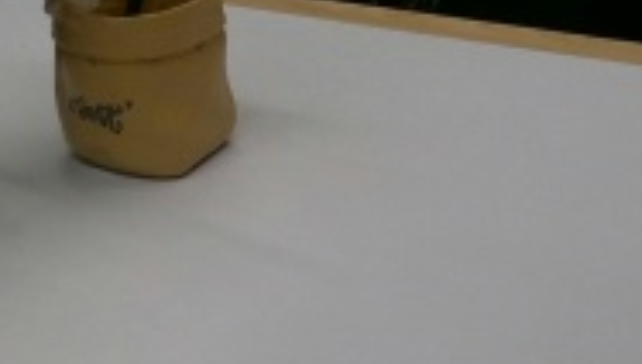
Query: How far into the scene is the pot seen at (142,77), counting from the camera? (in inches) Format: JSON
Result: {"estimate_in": 12.4}
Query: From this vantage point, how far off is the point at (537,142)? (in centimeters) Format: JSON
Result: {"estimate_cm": 36.1}
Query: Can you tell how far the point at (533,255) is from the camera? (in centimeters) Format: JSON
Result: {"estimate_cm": 28.1}
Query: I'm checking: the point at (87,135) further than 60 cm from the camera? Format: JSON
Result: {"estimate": false}
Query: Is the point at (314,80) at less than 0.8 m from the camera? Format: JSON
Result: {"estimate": true}
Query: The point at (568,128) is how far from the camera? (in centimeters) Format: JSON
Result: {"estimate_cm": 37.2}
